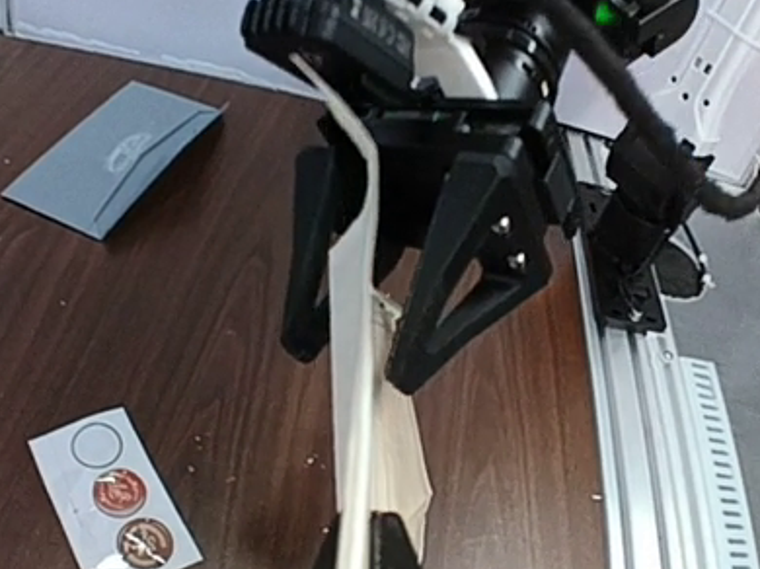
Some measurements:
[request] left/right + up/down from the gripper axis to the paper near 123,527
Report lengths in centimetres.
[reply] left by 13.8 centimetres, down by 21.9 centimetres
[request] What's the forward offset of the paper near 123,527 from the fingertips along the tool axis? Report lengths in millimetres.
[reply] 159 millimetres
